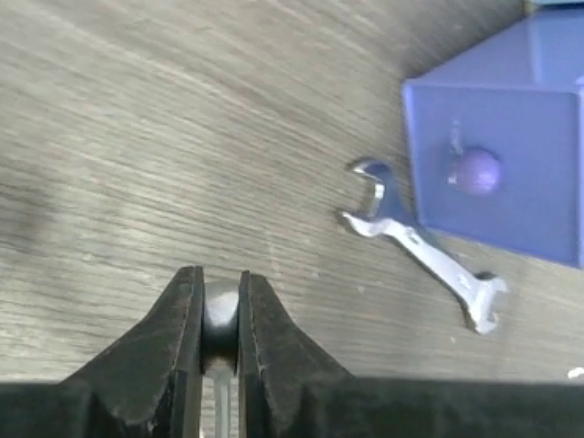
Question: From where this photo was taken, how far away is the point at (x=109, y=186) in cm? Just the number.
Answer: 18

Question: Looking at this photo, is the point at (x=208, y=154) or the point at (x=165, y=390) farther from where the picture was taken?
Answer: point at (x=208, y=154)

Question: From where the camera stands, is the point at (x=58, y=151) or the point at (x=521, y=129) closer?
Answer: point at (x=58, y=151)

